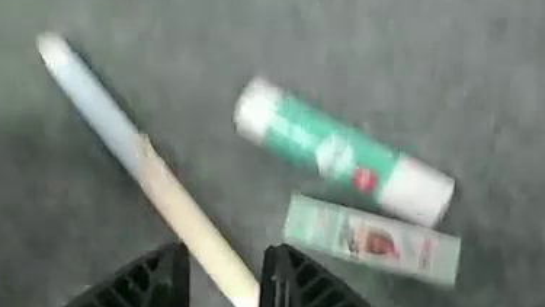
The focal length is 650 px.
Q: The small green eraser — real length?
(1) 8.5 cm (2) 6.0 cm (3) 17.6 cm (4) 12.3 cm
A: (2)
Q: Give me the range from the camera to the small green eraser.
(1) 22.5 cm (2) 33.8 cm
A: (1)
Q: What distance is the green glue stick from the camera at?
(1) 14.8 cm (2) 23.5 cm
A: (2)
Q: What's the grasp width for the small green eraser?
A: 1.7 cm
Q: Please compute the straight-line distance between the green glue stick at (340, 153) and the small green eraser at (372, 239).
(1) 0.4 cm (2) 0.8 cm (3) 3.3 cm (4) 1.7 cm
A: (3)
